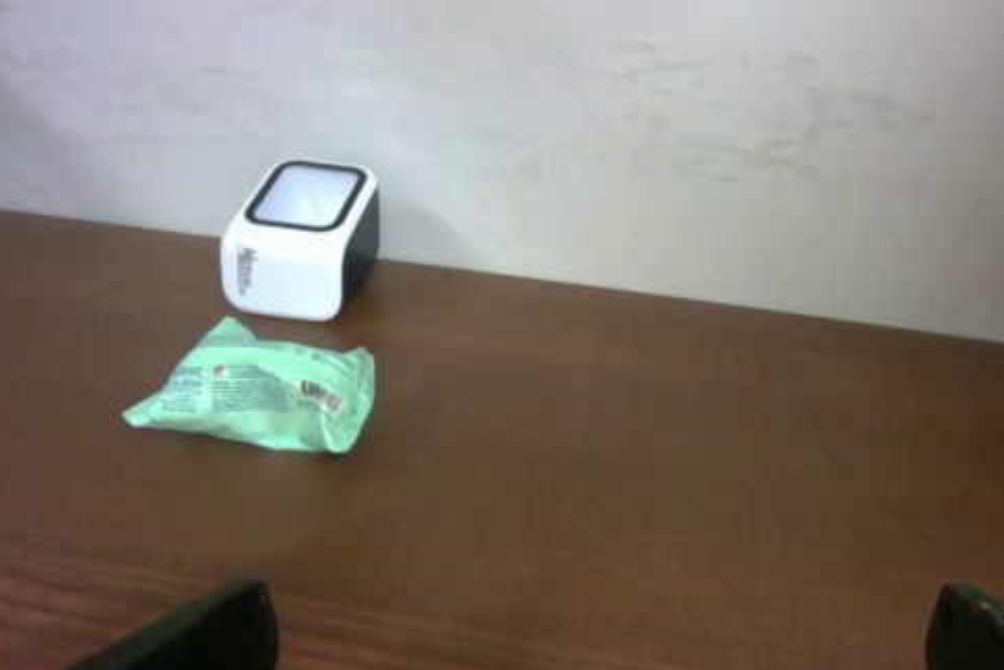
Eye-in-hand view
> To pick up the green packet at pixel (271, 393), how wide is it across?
Best guess: 0.06 m.
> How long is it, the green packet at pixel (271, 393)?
That's around 0.10 m.
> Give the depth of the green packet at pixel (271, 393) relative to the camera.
Its depth is about 0.35 m.
